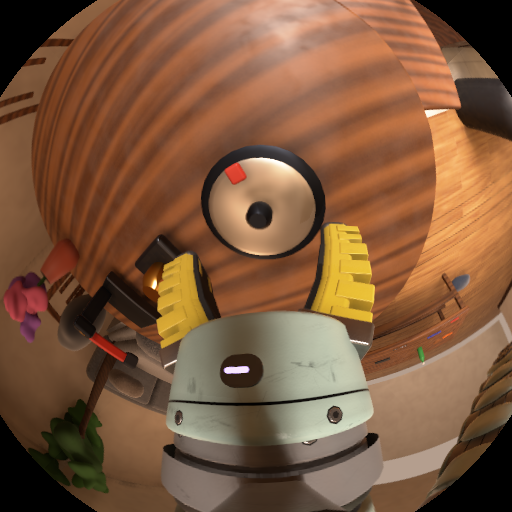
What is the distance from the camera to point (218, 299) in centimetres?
34.5

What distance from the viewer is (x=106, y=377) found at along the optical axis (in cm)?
106.4

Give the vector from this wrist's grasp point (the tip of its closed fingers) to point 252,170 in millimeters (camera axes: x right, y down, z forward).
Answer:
(-6, -82, 36)

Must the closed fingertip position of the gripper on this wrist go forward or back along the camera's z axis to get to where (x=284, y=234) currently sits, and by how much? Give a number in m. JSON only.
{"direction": "forward", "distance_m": 0.074}

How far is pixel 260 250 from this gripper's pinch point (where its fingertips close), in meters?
0.093

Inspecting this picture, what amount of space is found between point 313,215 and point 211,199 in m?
0.106

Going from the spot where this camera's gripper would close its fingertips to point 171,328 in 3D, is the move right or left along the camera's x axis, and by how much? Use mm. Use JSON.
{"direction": "left", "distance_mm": 40}

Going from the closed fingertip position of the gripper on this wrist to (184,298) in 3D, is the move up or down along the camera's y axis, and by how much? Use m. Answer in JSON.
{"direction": "down", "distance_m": 0.017}

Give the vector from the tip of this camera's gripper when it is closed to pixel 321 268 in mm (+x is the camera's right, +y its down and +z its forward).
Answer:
(27, 2, -38)

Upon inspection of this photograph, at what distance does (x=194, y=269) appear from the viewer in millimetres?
103

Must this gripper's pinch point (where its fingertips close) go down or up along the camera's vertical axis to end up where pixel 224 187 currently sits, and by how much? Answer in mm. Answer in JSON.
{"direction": "up", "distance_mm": 71}

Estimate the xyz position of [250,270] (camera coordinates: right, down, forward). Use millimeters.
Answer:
(-9, 23, 283)

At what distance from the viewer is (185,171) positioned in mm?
195

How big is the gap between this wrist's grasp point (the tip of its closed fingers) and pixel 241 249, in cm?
10.0

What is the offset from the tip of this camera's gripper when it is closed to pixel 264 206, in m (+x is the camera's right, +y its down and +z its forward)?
(0.005, -0.050, 0.047)

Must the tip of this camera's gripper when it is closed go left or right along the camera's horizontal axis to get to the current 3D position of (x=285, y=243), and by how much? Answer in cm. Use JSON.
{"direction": "right", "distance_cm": 3.0}

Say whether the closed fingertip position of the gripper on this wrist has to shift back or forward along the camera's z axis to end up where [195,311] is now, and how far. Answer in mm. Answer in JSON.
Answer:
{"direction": "back", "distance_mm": 45}

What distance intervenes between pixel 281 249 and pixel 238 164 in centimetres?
10.4

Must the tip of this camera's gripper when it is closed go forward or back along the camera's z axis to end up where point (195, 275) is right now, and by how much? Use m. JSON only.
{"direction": "back", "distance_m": 0.020}

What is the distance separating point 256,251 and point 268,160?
0.340 ft
